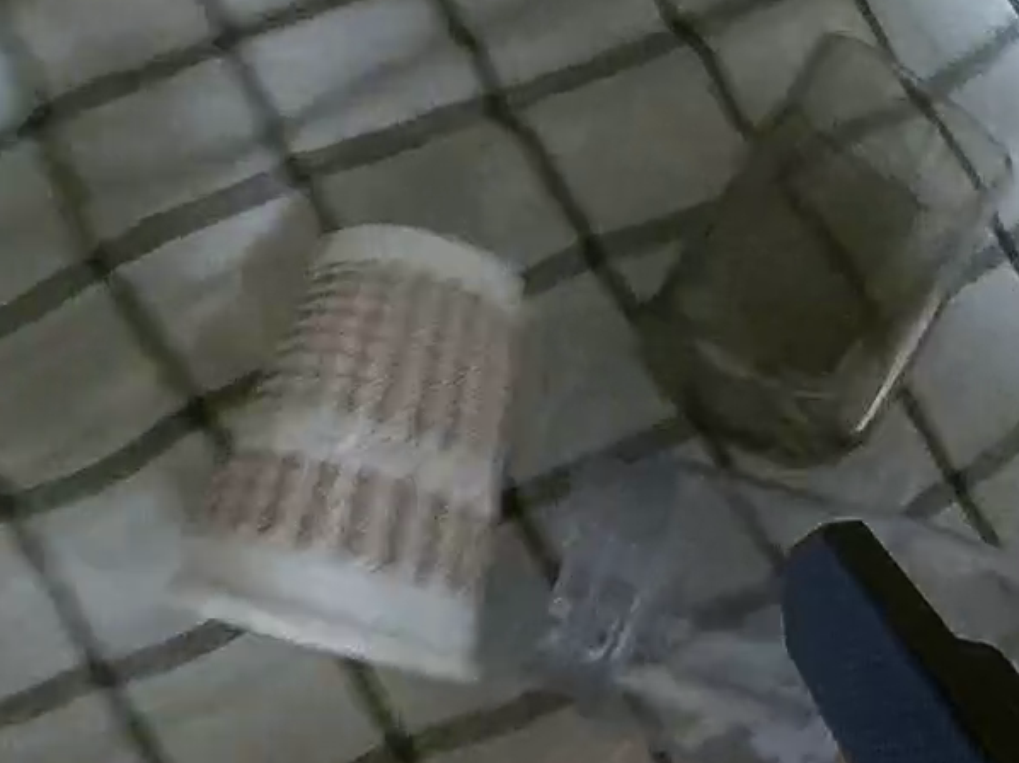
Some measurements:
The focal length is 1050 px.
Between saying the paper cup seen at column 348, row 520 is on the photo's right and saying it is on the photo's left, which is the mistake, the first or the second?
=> the first
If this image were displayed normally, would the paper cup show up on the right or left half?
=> left
